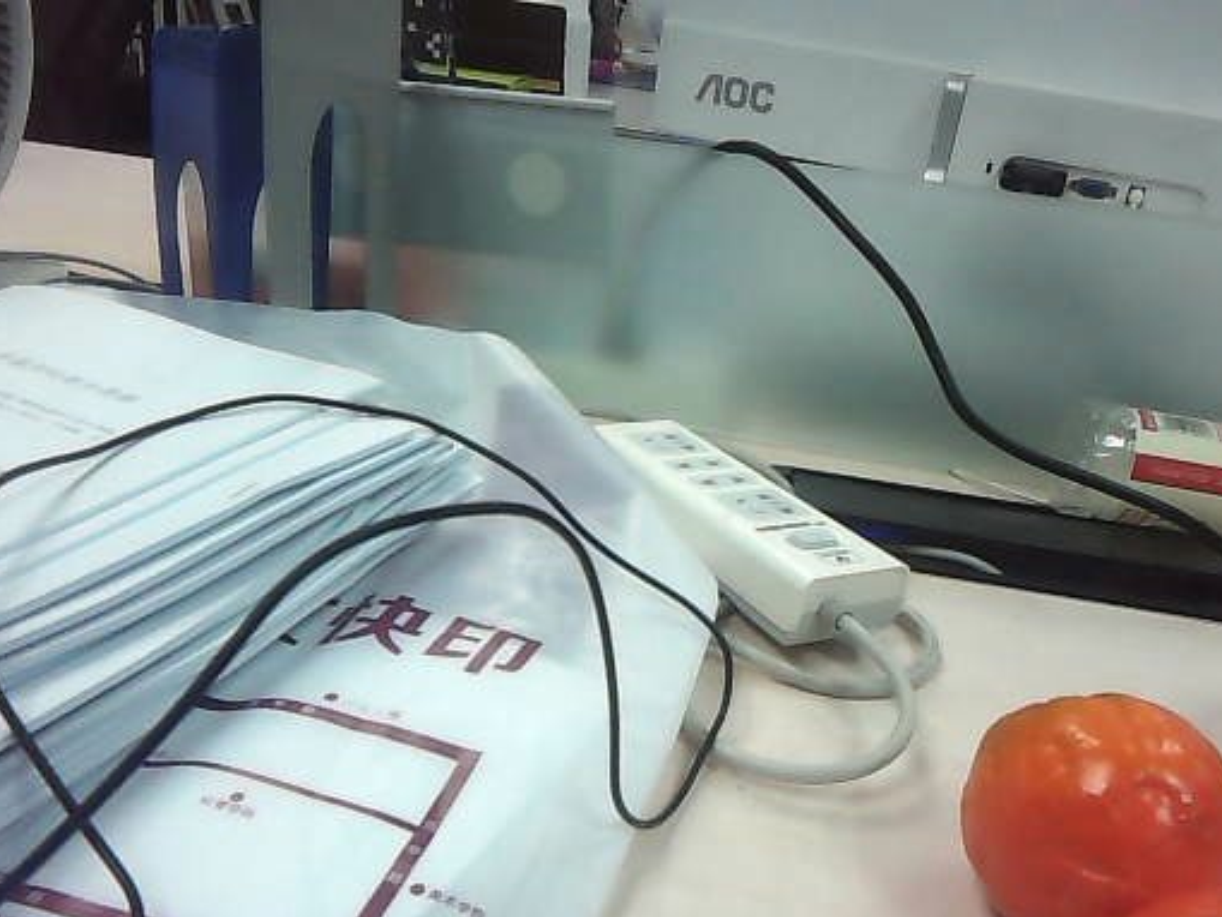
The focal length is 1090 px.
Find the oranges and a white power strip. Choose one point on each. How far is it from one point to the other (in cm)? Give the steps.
Oranges: at (1105, 819), depth ≈ 29.3 cm
White power strip: at (750, 529), depth ≈ 46.7 cm
Offset across the image ≈ 11.8 cm
Depth offset = 46.7 − 29.3 = 17.4 cm
Distance = √(offset across the image² + depth offset²) = √(11.8² + 17.4²) = 21.0 cm
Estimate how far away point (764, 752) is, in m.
0.40
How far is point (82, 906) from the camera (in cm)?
26.3
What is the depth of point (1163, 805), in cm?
29.2
